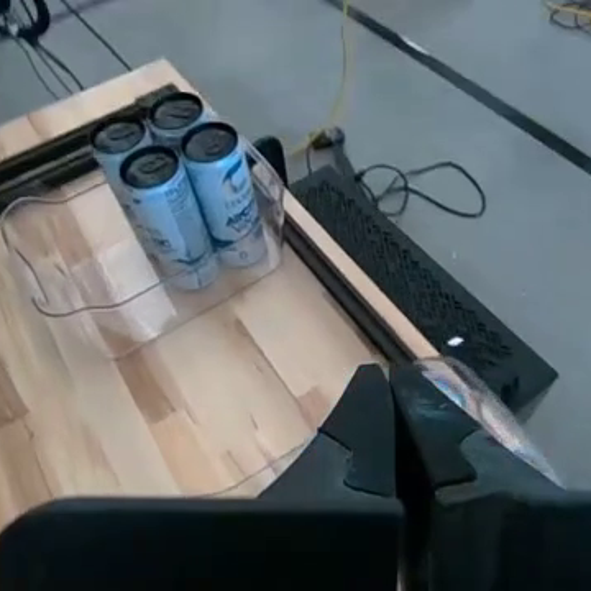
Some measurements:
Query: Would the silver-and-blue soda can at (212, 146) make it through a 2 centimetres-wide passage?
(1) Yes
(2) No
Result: 2
